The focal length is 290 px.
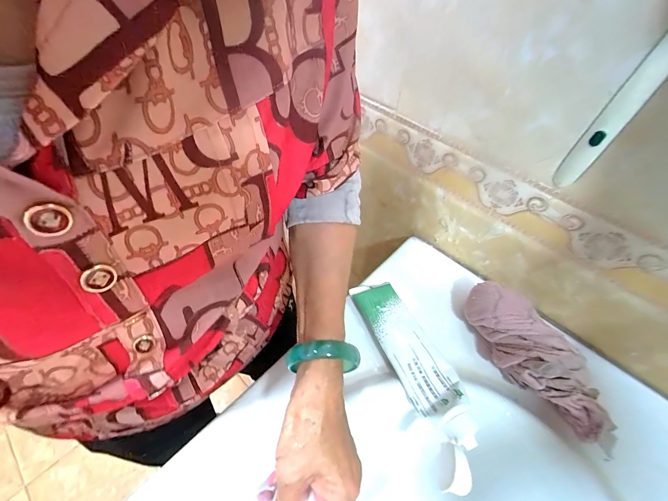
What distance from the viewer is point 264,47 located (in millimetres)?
133

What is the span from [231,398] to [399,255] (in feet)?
2.762

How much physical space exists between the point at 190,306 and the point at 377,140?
1.037ft

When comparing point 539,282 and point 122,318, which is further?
point 539,282

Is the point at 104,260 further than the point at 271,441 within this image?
No

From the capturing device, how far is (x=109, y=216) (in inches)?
4.69

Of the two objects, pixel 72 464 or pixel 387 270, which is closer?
pixel 387 270

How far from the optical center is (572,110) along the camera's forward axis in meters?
0.201

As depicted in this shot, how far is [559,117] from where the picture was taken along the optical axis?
0.220 m

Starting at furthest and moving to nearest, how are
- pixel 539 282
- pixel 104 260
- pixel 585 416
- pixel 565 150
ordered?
pixel 539 282 > pixel 585 416 > pixel 565 150 > pixel 104 260

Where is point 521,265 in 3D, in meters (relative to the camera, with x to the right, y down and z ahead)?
(0.222, 0.018, 0.343)

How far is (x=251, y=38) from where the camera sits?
0.130m

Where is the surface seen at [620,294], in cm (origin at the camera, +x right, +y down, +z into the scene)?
(28.4, 4.4, 28.8)

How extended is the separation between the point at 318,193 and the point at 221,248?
5.03 inches

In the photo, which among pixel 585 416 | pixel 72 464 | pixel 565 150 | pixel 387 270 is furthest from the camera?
pixel 72 464

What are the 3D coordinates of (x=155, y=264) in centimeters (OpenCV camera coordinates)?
(-8.5, 0.7, 13.8)

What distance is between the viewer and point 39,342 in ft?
0.411

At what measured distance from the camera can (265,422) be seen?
0.957ft

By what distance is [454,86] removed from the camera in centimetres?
28.0

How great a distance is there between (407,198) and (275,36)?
310mm

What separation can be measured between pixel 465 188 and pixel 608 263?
151mm

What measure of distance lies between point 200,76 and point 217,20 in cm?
2.3

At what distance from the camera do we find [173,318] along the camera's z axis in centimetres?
18.9
